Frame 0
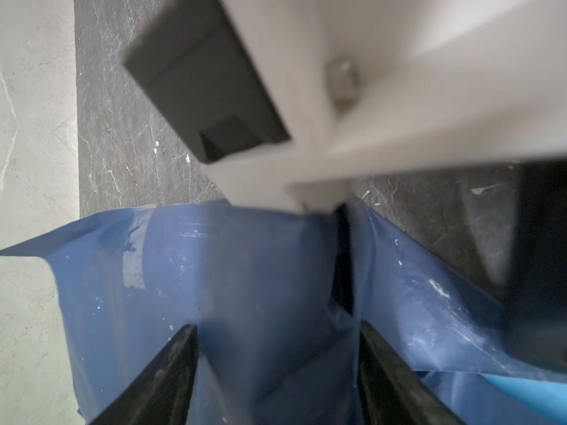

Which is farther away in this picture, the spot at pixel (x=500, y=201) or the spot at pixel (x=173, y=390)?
The spot at pixel (x=500, y=201)
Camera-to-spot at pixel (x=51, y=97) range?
Approx. 34.7 cm
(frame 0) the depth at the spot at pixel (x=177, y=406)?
Approx. 8.1 cm
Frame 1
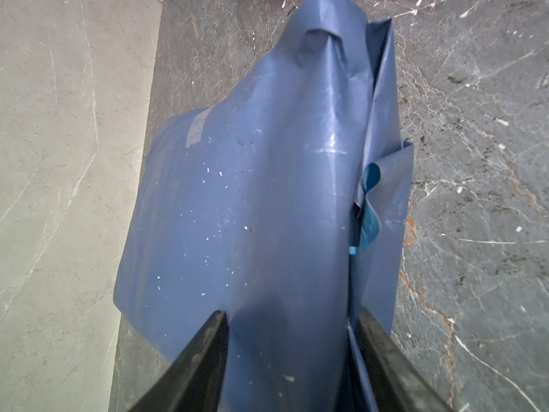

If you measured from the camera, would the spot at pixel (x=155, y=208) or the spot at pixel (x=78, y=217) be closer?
The spot at pixel (x=155, y=208)
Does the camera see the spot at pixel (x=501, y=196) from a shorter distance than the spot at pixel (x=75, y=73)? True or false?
True
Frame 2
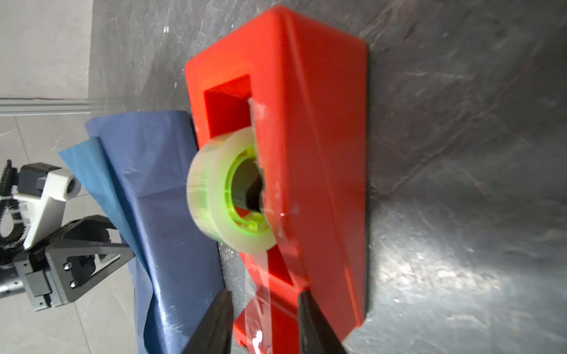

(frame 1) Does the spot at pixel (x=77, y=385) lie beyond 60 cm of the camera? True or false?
False
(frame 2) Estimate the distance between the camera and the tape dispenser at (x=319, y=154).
Approx. 8.5 cm
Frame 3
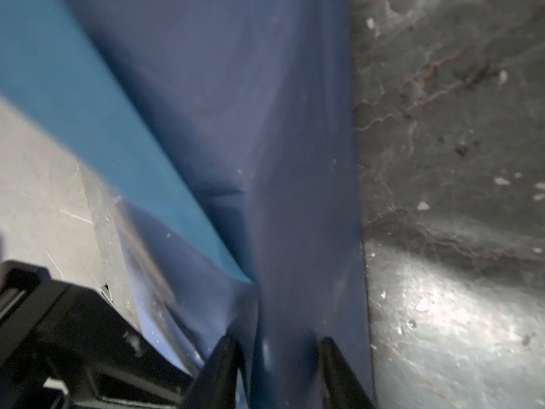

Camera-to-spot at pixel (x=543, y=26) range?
Approx. 7.3 cm
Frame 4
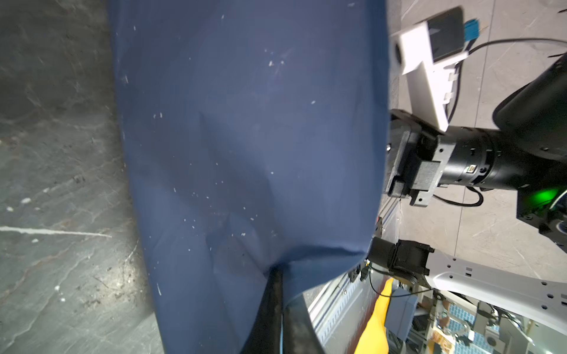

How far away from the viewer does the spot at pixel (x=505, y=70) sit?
Approx. 49.8 cm
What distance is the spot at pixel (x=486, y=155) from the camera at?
Approx. 18.1 cm
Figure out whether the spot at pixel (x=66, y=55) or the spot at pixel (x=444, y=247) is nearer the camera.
The spot at pixel (x=66, y=55)
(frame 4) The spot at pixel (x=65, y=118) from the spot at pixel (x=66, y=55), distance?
Approx. 3.8 cm
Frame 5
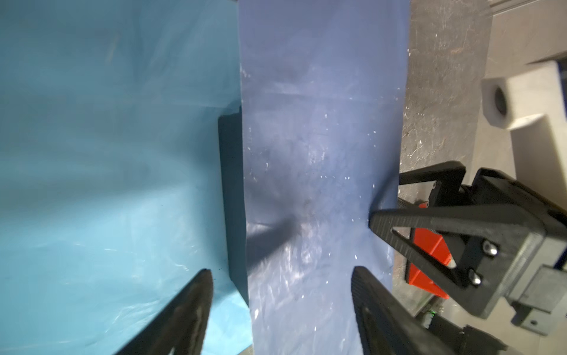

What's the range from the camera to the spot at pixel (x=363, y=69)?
Approx. 11.7 cm
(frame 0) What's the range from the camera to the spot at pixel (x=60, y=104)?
Approx. 35.5 cm
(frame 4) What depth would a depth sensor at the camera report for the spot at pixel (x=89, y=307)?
Approx. 14.8 cm
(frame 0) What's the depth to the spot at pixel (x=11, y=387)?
Approx. 33.0 cm
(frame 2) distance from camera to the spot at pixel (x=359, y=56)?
Approx. 9.6 cm
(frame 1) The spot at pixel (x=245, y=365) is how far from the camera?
Approx. 8.1 cm
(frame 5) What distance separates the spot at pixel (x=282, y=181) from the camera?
Approx. 10.2 cm
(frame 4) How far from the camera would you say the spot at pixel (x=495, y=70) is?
Approx. 50.9 cm
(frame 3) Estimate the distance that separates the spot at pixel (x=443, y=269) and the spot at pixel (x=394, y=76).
Approx. 8.1 cm
